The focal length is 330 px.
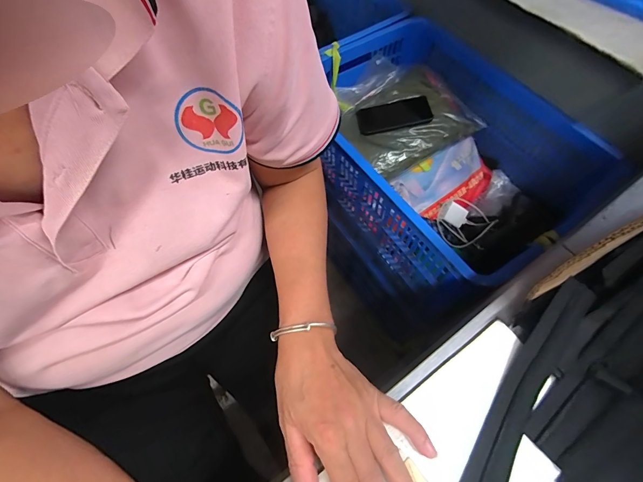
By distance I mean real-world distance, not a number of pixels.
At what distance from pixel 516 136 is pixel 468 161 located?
108mm

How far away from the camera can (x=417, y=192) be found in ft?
2.531

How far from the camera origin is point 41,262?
213mm

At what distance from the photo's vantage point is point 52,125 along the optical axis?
0.162 metres

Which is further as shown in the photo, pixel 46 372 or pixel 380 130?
pixel 380 130

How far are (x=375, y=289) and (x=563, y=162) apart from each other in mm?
516

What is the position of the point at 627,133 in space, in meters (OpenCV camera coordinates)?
(0.532, -0.186, 0.570)

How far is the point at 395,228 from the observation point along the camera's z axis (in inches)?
25.65

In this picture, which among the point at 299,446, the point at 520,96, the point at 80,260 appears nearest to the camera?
the point at 80,260

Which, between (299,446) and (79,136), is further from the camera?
(299,446)

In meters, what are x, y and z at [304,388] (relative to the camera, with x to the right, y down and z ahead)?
(-0.014, 0.122, 0.271)

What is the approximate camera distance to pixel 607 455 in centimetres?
25.8

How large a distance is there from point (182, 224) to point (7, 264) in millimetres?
103

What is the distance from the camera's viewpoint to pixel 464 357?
0.310 m

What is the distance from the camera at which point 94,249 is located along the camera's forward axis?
0.241 metres

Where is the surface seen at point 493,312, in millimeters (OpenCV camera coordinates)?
(178, 74, 338)

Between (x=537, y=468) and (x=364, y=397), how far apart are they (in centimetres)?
14.8

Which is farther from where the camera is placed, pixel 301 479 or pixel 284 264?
pixel 284 264

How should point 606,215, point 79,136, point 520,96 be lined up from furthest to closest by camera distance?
point 520,96
point 606,215
point 79,136

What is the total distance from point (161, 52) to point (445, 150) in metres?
0.721

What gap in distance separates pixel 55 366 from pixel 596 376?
18.54 inches

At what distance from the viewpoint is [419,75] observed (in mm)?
795

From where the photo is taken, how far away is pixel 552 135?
682mm
